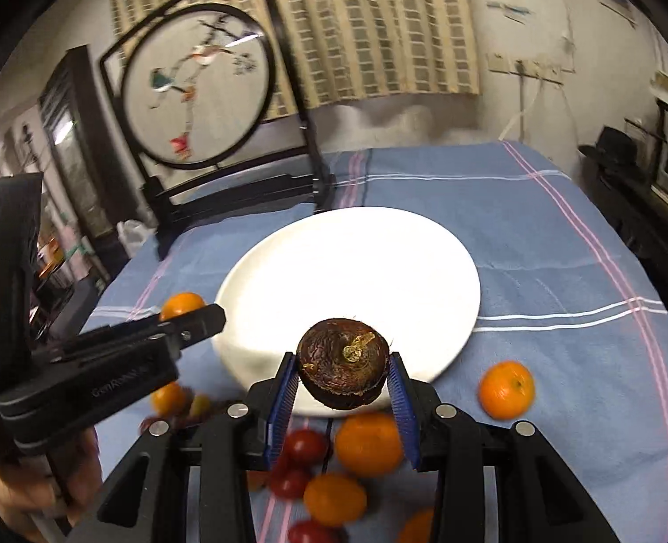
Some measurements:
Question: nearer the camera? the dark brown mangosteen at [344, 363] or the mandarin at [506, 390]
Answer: The dark brown mangosteen is nearer.

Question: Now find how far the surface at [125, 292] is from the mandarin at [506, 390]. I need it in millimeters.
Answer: About 578 mm, straight-line.

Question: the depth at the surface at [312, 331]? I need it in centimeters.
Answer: Roughly 11.7 cm.

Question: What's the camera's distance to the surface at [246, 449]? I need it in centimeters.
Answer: Estimated at 6.1 cm.

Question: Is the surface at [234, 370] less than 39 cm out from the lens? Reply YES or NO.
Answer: YES

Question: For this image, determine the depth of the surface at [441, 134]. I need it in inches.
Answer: Looks like 36.2 in.

